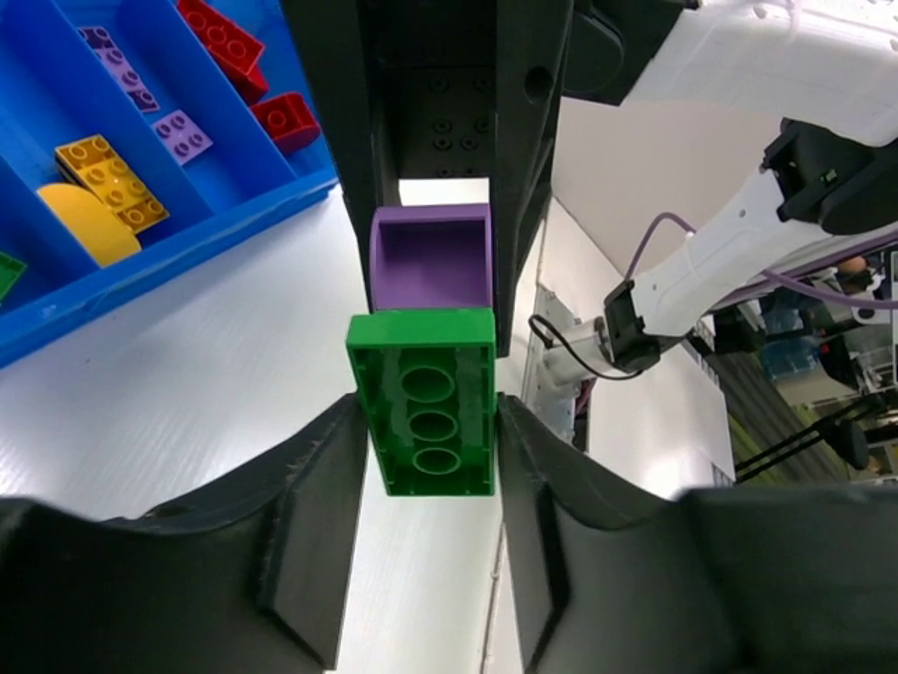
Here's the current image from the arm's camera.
Work out whether the green lego at (423,361) or the yellow lego at (89,162) is the more distant one. Answer in JSON.

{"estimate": "yellow lego"}

Could you estimate how far the yellow disc at (94,225) is from the camera? [centimeters] Answer in JSON.

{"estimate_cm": 31.4}

If I'm looking through this camera, how far away is the divided blue bin at (61,97)? [centimeters] Answer in JSON.

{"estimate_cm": 35.1}

Is the green lego at (423,361) more than 2 cm in width? Answer in JSON.

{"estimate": true}

